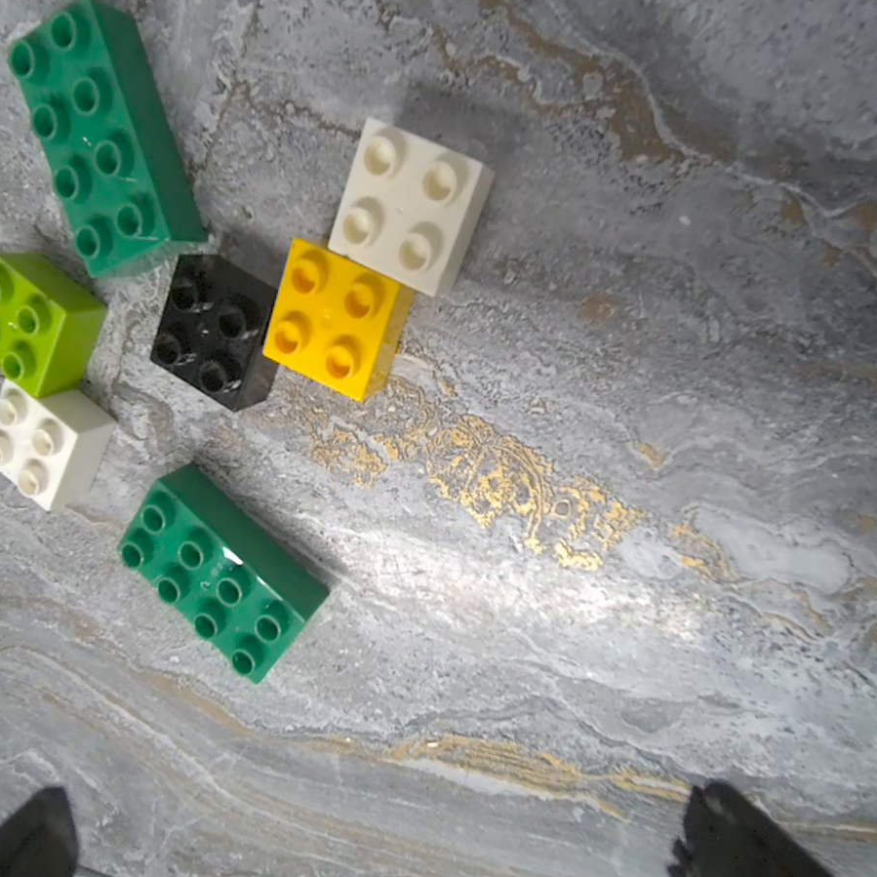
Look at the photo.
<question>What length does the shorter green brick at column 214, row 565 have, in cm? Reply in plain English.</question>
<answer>The estimated length of the shorter green brick at column 214, row 565 is 6.2 centimeters.</answer>
